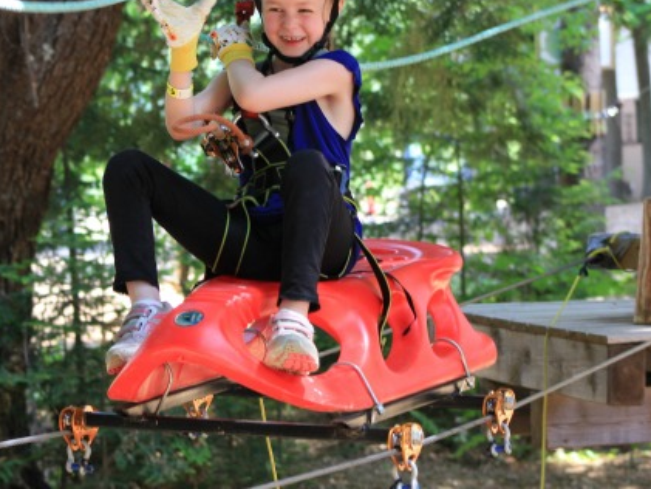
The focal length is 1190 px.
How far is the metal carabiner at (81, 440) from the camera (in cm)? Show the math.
Endpoints: (73, 405), (85, 476)
Real size ~ 18.7 cm
Apparent size = sqrt((85 - 73)**2 + (476 - 405)**2) = 72 px
Distance = focal length * real size / apparent size = 1190 * 18.7 / 72 = 309.1 cm
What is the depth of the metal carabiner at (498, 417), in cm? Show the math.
Endpoints: (502, 387), (495, 457)
Real size ~ 19.7 cm
Apparent size = sqrt((502 - 495)**2 + (457 - 387)**2) = 70 px
Distance = focal length * real size / apparent size = 1190 * 19.7 / 70 = 334.9 cm
